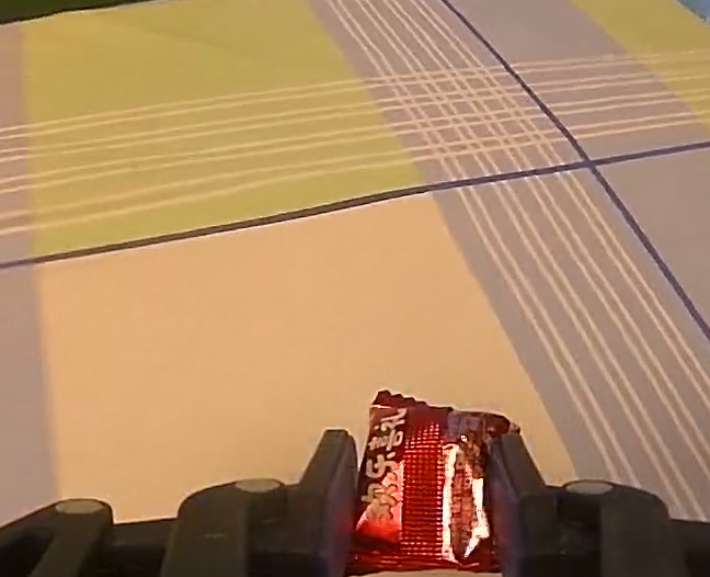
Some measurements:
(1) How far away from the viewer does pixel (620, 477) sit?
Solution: 9.1 inches.
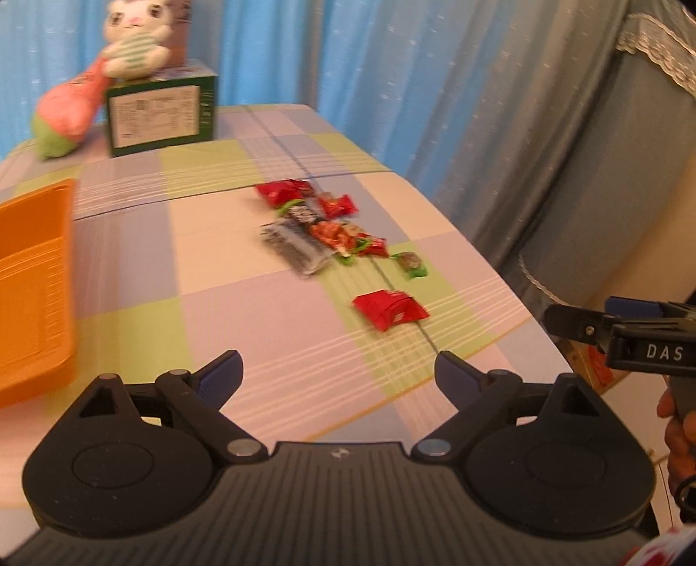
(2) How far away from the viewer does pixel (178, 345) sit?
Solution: 10.1 inches.
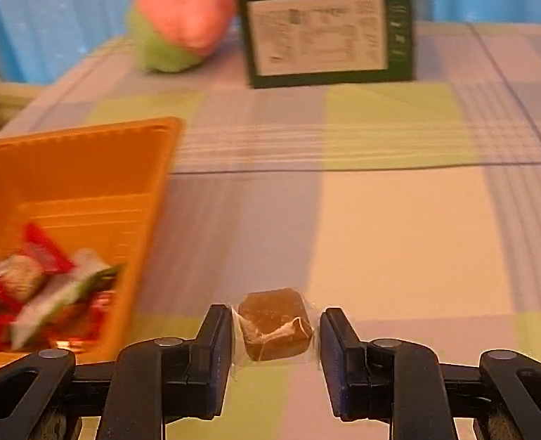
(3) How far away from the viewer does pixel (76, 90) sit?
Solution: 28.2 inches.
